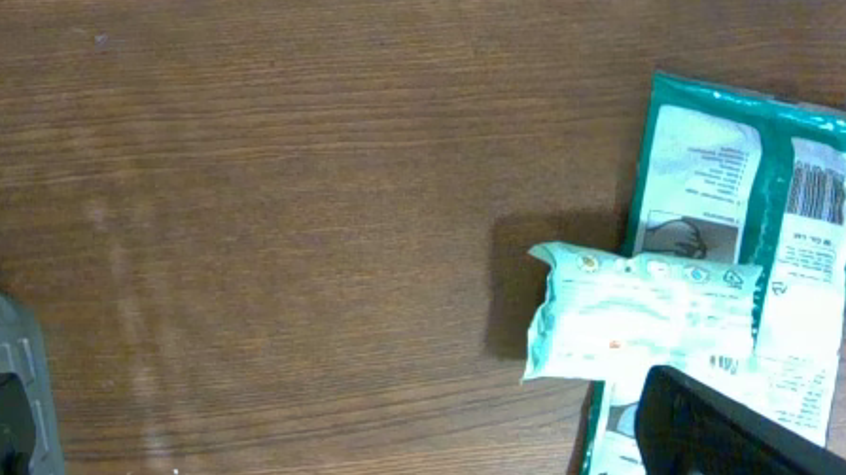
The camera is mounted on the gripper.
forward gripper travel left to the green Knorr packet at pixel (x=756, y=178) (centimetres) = 25
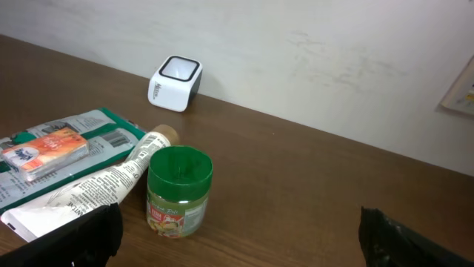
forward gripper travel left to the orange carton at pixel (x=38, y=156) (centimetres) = 17
